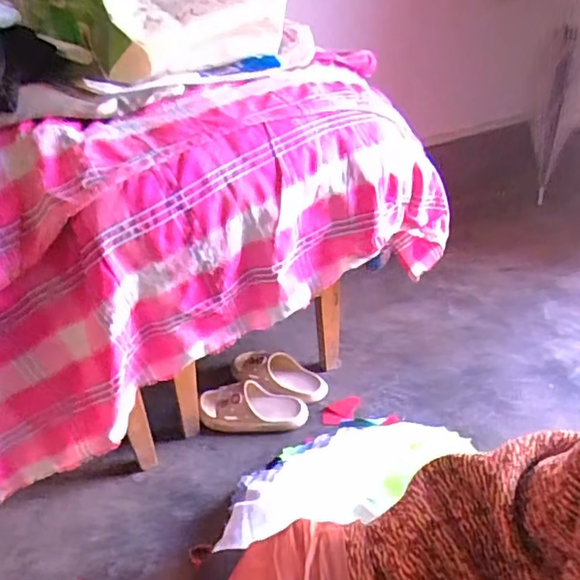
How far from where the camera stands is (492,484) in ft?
1.125

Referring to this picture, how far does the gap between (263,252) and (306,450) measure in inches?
14.64

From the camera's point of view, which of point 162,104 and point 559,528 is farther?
point 162,104

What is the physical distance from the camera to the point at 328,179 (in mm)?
876

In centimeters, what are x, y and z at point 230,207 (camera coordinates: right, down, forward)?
(-8.4, -11.6, 80.0)

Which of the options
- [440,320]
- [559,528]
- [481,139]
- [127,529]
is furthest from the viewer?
[481,139]

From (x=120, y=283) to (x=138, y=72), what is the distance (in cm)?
34.3

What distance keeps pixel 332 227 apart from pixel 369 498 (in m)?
0.423

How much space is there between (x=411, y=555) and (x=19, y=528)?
0.871 meters

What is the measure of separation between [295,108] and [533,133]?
47.54 inches

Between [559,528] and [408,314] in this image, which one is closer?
[559,528]

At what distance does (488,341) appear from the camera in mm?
1337

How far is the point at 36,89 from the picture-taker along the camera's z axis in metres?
0.795

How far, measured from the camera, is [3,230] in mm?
747

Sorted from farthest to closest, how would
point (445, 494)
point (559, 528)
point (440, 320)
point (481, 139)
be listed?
1. point (481, 139)
2. point (440, 320)
3. point (445, 494)
4. point (559, 528)

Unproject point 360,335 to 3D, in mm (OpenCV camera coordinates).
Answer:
(164, 107, 1338)

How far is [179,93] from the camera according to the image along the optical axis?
86.0 centimetres

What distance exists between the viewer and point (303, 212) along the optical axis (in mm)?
884

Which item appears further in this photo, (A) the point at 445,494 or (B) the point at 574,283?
(B) the point at 574,283

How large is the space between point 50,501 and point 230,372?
443 millimetres

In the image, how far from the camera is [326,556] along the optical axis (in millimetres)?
361

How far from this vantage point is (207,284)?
2.787 ft

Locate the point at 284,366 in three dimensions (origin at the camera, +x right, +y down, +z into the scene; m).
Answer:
(-0.011, 0.165, 1.235)
